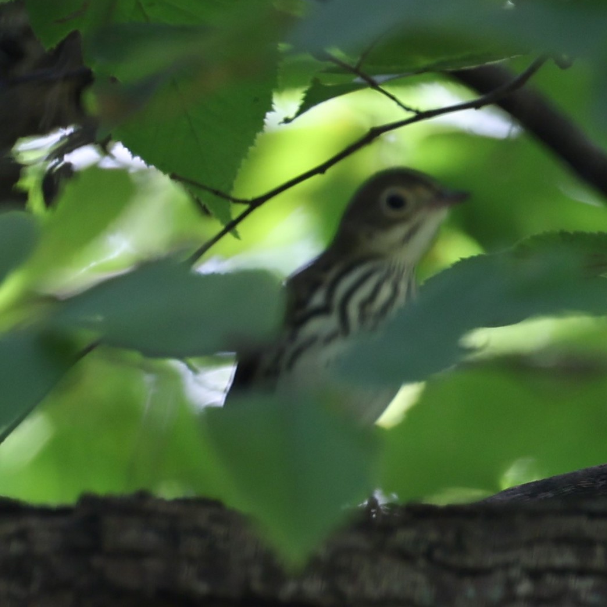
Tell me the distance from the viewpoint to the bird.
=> 16.8 inches
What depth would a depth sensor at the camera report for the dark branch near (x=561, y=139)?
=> 17.9 inches
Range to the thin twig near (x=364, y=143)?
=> 13.5 inches
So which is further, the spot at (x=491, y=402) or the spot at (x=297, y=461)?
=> the spot at (x=491, y=402)
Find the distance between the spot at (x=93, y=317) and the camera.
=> 8.0 inches
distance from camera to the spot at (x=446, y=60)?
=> 11.4 inches
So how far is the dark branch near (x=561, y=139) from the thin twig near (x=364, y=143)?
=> 5.1 inches
